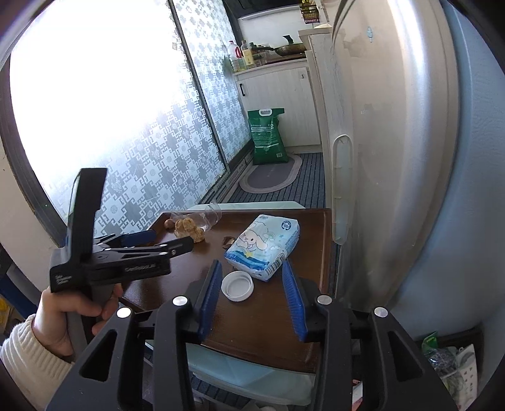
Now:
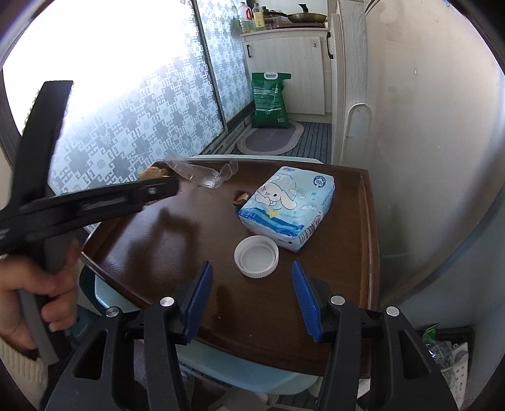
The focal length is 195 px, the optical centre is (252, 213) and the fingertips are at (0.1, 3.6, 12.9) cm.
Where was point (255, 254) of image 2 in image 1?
[236, 284]
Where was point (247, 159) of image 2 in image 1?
[230, 210]
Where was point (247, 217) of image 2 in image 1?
[230, 258]
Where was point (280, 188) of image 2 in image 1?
[256, 233]
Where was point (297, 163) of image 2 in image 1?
[272, 210]
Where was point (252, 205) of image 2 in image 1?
[233, 249]
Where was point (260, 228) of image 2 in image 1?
[239, 265]
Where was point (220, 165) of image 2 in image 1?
[209, 216]
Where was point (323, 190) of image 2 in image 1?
[289, 232]
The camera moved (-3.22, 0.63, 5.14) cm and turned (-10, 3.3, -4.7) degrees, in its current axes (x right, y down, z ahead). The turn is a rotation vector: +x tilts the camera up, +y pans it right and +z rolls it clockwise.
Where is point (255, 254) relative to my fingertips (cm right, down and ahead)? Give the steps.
Same point in image 1: (236, 284)
Lens distortion: small
Without the rotation = (236, 284) rotated by (10, -3.3, 4.7) degrees = (221, 246)
Disparity in x = 221 - 255 = -34 px
Pixels from centre = 221 - 252 = -31 px
Depth = (focal length * move right - pixels from centre * move ahead) / disparity = (195 * (-3.22) - (-31) * 5.14) / (-34) = (-627.9 - (-159.34)) / (-34) = -468.56 / (-34) = 13.8 cm
Right of the camera = (x - centre x) * depth / focal length = (255 - 252) * 13.8 / 195 = 0.2 cm
Down from the camera = (y - centre y) * depth / focal length = (254 - 213) * 13.8 / 195 = 2.9 cm
From the fingertips = (right, down, depth) - fingertips = (0.2, 2.9, 13.8) - (0.1, 3.6, 12.9) = (0.1, -0.7, 0.9) cm
Would the fingertips close on that exact spot? maybe
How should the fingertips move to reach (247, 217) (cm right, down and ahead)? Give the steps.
Same point in image 1: (230, 258)
Lens distortion: small
Without the rotation = (230, 258) rotated by (10, -3.3, 4.7) degrees = (217, 221)
Disparity in x = 217 - 247 = -30 px
Pixels from centre = 217 - 252 = -35 px
Depth = (focal length * move right - pixels from centre * move ahead) / disparity = (195 * (-3.22) - (-35) * 5.14) / (-30) = (-627.9 - (-179.9)) / (-30) = -448 / (-30) = 14.9 cm
Right of the camera = (x - centre x) * depth / focal length = (247 - 252) * 14.9 / 195 = -0.4 cm
Down from the camera = (y - centre y) * depth / focal length = (217 - 213) * 14.9 / 195 = 0.3 cm
From the fingertips = (right, down, depth) - fingertips = (-0.4, 0.3, 14.9) - (0.1, 3.6, 12.9) = (-0.5, -3.3, 2.0) cm
Would the fingertips close on that exact spot? no
